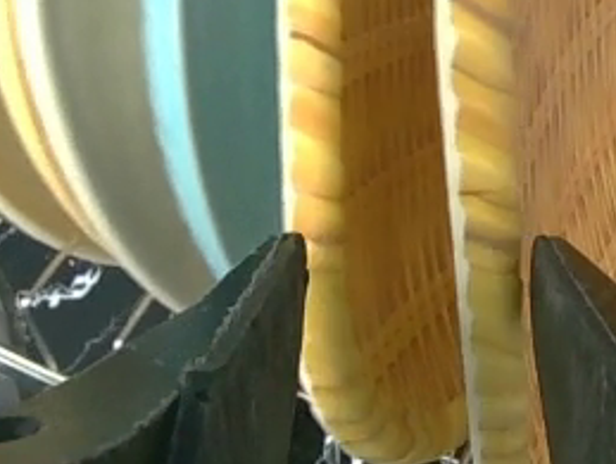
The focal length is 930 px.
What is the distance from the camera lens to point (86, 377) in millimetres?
95

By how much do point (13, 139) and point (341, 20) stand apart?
0.340 ft

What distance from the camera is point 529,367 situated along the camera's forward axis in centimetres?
15.3

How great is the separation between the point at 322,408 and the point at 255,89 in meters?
0.062

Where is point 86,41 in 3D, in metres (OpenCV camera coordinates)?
(-0.042, -0.036, 0.180)

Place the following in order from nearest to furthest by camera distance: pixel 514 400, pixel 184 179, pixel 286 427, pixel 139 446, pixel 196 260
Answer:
pixel 139 446
pixel 286 427
pixel 514 400
pixel 184 179
pixel 196 260

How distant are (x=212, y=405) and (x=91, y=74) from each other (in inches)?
4.17

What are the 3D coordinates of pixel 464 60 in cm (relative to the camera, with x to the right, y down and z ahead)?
(2.2, -2.4, 13.0)

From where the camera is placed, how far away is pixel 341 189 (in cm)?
16.4

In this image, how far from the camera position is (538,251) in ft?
0.447

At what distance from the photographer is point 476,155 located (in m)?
0.136

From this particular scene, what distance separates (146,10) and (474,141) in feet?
0.218

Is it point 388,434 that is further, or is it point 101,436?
point 388,434

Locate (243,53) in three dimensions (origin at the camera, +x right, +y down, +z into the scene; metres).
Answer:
(-0.011, -0.032, 0.167)

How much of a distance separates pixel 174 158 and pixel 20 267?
60.4 cm

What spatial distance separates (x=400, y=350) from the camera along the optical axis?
0.194m

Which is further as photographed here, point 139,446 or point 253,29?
point 253,29

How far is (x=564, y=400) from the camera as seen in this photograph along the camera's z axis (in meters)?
0.116

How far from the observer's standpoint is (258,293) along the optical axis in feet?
0.390

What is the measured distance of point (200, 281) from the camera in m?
0.212

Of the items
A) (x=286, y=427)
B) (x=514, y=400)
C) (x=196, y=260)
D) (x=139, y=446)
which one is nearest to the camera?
(x=139, y=446)

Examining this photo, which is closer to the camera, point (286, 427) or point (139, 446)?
point (139, 446)

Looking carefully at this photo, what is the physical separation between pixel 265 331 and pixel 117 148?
82mm
